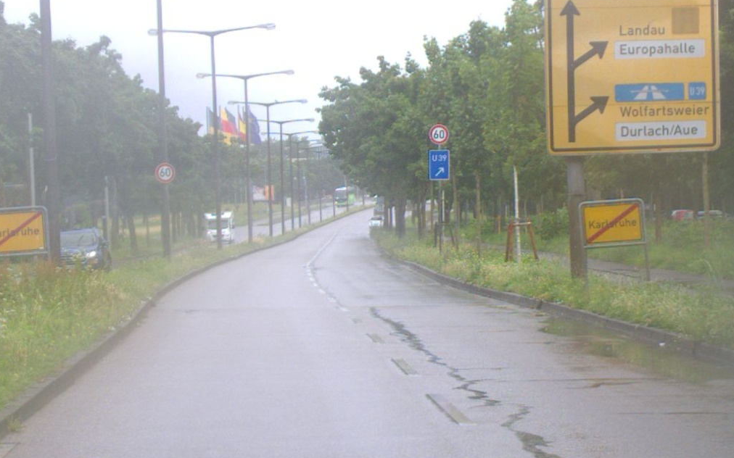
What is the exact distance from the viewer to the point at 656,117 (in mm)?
43643

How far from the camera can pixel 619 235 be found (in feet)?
128

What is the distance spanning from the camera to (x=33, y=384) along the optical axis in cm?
1959

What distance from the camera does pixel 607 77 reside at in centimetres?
4381

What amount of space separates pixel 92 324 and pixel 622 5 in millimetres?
17684

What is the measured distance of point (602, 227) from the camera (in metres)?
38.6

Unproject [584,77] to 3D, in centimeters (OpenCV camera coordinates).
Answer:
(382, -264, 4385)

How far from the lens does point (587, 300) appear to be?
39.1m

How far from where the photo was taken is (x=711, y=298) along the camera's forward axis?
29.7m

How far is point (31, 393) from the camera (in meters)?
19.0

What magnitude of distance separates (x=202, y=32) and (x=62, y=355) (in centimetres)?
1452

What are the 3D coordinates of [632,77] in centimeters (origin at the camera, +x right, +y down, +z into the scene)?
(465, -263, 4373)

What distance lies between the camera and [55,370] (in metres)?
21.6

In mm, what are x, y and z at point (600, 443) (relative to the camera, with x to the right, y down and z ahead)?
(3623, 3321, 38658)

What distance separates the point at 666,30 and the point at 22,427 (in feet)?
91.0
